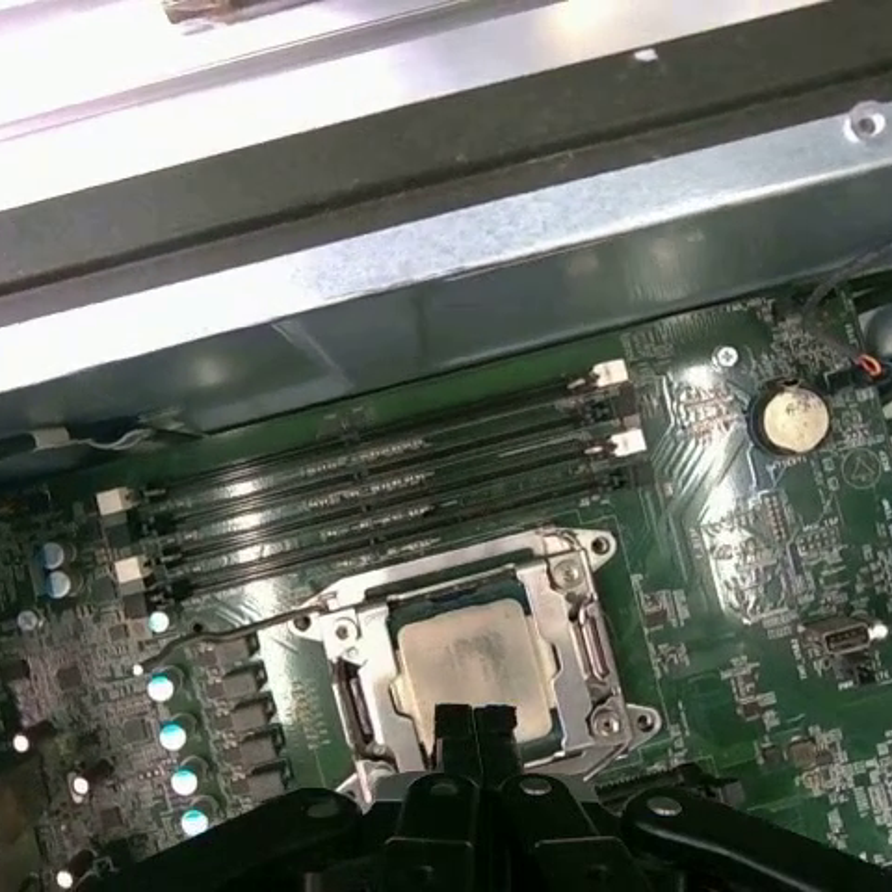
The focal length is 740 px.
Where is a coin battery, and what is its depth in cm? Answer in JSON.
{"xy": [792, 415], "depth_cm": 22.1}
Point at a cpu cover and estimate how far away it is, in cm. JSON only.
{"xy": [573, 575], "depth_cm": 21.9}
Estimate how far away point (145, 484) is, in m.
0.225
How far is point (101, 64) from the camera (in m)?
0.252
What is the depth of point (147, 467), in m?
0.225
